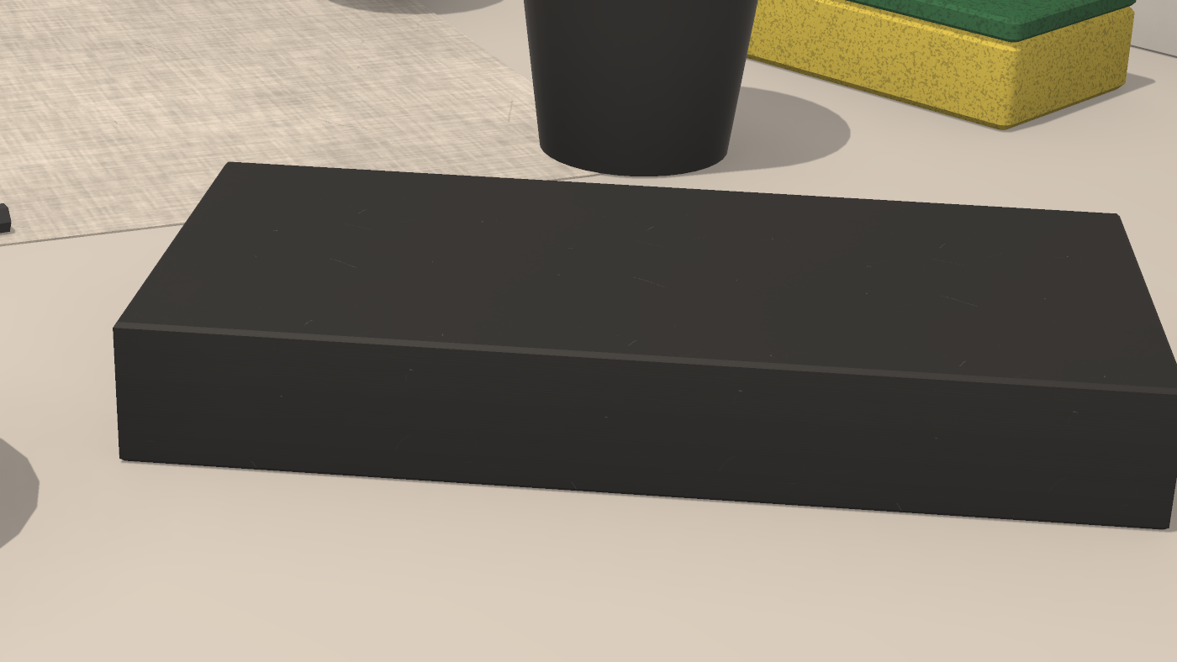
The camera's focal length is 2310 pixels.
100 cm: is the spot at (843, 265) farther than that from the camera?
no

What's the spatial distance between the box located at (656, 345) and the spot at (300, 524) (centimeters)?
About 6.7 cm apart.

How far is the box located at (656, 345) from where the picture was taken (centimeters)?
It's 39.4 cm away.

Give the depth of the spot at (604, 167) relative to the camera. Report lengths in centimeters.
Roughly 55.3 cm from the viewpoint.

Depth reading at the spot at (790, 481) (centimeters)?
Roughly 39.7 cm.

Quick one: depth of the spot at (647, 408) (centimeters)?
Around 39.3 cm.

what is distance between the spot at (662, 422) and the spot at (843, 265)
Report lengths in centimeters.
5.8 cm

